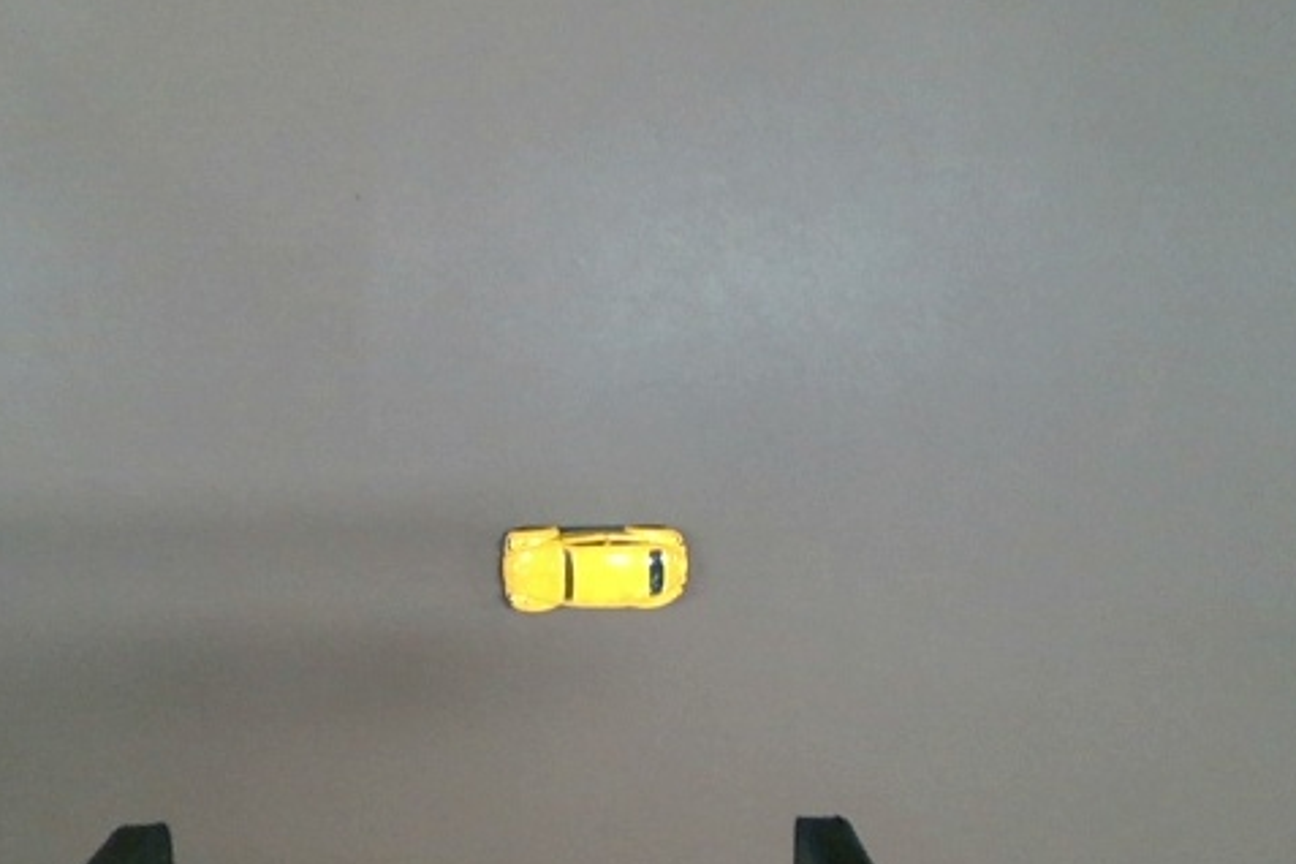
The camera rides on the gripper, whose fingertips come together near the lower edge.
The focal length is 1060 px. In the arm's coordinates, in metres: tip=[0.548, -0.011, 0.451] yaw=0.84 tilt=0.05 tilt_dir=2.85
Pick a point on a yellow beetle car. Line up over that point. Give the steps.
Yellow beetle car: pixel (596, 569)
Spot straight below the gripper: (549, 496)
Gap right in the picture ≈ 0.027 m
Gap up in the picture ≈ -0.039 m
Picture right, in the arm's axes = (cos(yaw), sin(yaw)) = (cos(0.84), sin(0.84)) = (0.667, 0.745)
Picture up, in the arm's axes = (-sin(yaw), cos(yaw)) = (-0.745, 0.667)
Move = gap right · picture right + gap up · picture up = 0.027 · (0.667, 0.745) + (-0.039) · (-0.745, 0.667) = (0.047, -0.006) m
Target = tip + move = (0.548, -0.011) + (0.047, -0.006) = (0.595, -0.017) m
Length of the move = √(0.047² + (-0.006)²) = 0.047 m
Already lined up (within 0.02 m)? 0.047 ≥ 0.02, so no
